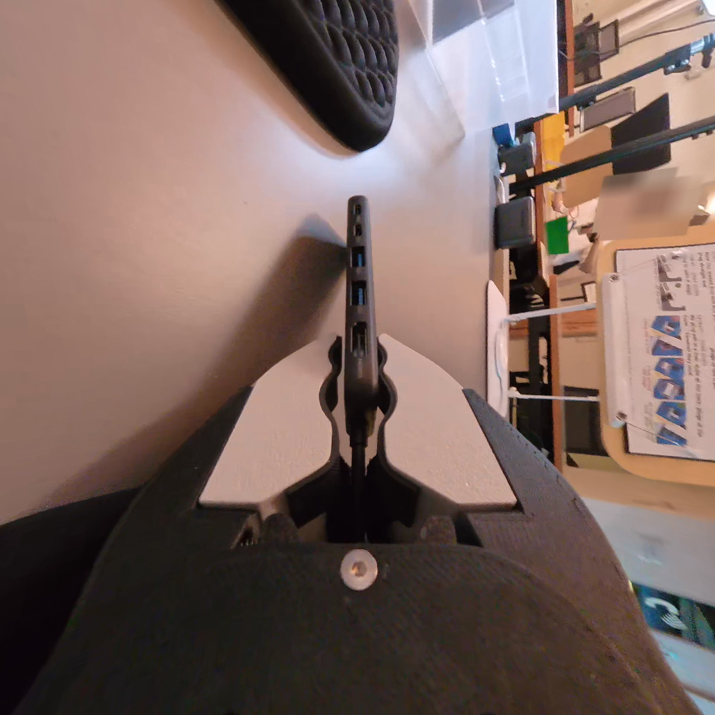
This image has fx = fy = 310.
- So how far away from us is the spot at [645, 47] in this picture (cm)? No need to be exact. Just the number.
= 376
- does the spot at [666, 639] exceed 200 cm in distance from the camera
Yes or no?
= yes
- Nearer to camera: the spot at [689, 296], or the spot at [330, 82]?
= spot at [330, 82]
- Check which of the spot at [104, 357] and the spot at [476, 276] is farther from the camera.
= spot at [476, 276]
